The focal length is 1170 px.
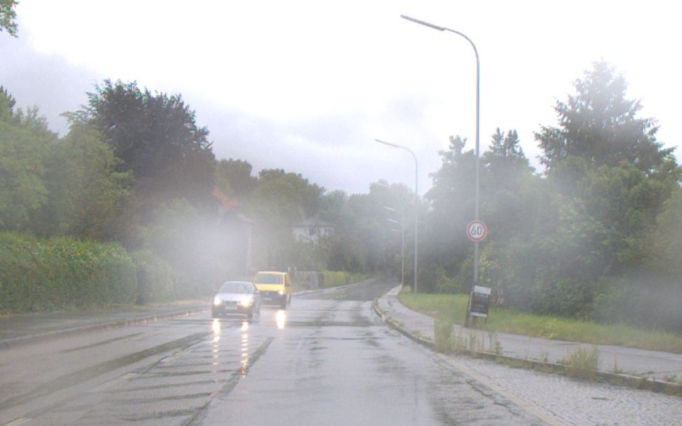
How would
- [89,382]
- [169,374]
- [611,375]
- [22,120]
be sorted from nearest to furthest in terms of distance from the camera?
[89,382] → [169,374] → [611,375] → [22,120]

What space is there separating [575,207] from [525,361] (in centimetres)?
1641

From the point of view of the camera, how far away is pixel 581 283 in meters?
37.4

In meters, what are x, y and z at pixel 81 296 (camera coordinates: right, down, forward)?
(-9.84, 3.02, 44.19)

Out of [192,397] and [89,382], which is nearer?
[192,397]

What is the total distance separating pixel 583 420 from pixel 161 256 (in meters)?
47.7

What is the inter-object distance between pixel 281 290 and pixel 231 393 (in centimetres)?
4813

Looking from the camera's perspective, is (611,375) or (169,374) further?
(611,375)

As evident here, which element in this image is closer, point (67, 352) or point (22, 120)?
point (67, 352)

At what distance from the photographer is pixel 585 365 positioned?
64.6 feet

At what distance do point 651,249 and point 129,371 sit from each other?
18.1 metres

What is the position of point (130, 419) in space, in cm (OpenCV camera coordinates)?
(-220, 204, 1207)

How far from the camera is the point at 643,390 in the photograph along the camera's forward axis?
55.0 feet

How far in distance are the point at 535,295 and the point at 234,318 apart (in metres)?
12.1

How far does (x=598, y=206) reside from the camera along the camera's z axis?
120 ft

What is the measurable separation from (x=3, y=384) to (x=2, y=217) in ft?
89.2

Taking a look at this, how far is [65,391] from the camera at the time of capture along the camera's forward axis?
14.7 metres

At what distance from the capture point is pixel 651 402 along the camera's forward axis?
49.5 ft

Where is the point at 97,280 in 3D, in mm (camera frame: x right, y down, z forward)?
(-9562, 2551, 45814)

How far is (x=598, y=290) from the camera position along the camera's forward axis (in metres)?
34.7

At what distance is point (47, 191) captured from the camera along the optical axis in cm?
4157

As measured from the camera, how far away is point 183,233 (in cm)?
6665

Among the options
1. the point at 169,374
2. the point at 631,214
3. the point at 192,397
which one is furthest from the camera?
the point at 631,214
